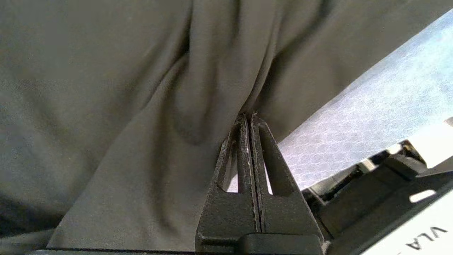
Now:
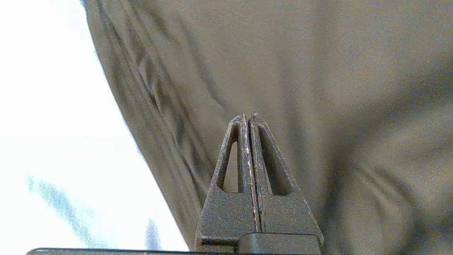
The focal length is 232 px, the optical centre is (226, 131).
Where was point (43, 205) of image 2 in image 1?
out of view
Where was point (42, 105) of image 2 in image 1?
out of view
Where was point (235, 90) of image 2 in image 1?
out of view
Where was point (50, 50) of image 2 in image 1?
out of view
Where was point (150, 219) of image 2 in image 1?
out of view
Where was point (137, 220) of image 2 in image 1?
out of view
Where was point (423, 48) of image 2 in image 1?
out of view
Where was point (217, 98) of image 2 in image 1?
out of view
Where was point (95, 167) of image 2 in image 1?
out of view
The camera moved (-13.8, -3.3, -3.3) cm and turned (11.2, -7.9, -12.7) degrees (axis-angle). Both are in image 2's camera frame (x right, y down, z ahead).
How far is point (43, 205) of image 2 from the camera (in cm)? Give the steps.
Same point in image 1: out of view, so can't triangulate
Estimated depth ≈ 16.6 cm
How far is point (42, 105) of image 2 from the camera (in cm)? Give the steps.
Same point in image 1: out of view, so can't triangulate
Estimated depth ≈ 18.1 cm
